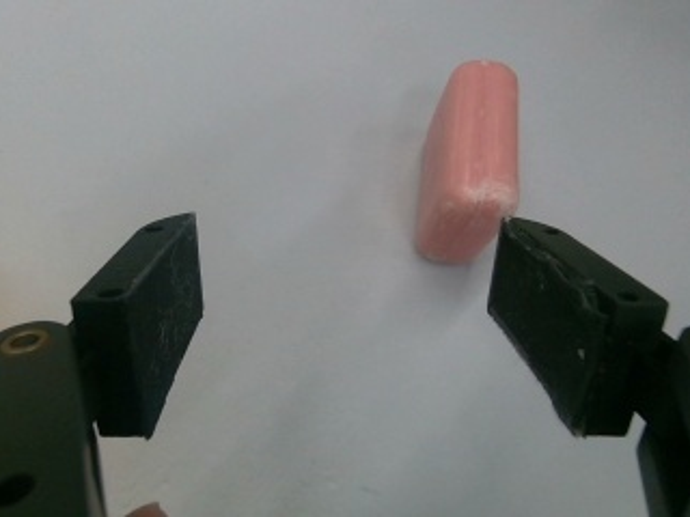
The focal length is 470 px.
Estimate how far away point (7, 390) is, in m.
0.062
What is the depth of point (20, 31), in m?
0.265
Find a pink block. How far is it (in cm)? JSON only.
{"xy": [471, 197], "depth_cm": 17.0}
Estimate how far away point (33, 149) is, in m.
0.233
